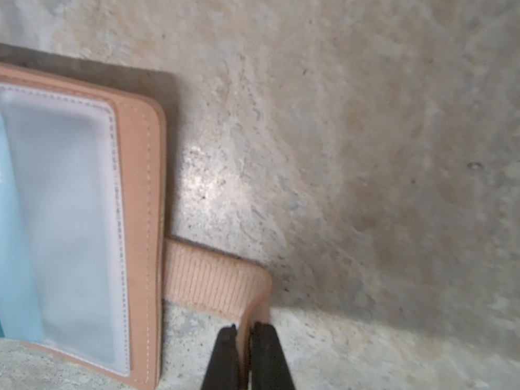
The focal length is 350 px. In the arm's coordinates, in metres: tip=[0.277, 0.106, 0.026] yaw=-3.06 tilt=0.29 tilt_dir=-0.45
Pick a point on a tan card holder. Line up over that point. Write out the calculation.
Tan card holder: pixel (217, 284)
Where the gripper would land: (254, 309)
Offset right in the picture ≈ -0.011 m
Offset up in the picture ≈ 0.007 m
Picture right, in the arm's axes = (cos(yaw), sin(yaw)) = (cos(-3.06), sin(-3.06)) = (-0.997, -0.082)
Picture up, in the arm's axes = (-sin(yaw), cos(yaw)) = (0.082, -0.997)
Move = offset right × picture right + offset up × picture up = -0.011 × (-0.997, -0.082) + 0.007 × (0.082, -0.997) = (0.012, -0.006) m
Target = tip + move = (0.277, 0.106) + (0.012, -0.006) = (0.289, 0.100) m
Distance to move = √(0.012² + (-0.006)²) = 0.013 m
Already lined up (within 0.02 m)? 0.013 < 0.02, so yes
